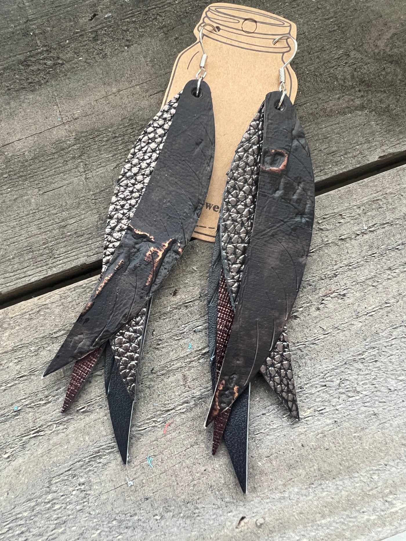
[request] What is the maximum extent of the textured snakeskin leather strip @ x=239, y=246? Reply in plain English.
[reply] Around 9.0 centimeters long.
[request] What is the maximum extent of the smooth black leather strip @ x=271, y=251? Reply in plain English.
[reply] Around 9.7 centimeters long.
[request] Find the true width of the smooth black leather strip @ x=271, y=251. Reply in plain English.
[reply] My estimate is 1.7 centimeters.
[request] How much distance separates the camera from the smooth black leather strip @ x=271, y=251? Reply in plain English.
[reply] Approximately 13.6 centimeters.
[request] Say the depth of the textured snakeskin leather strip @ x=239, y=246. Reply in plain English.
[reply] Its depth is about 13.7 centimeters.
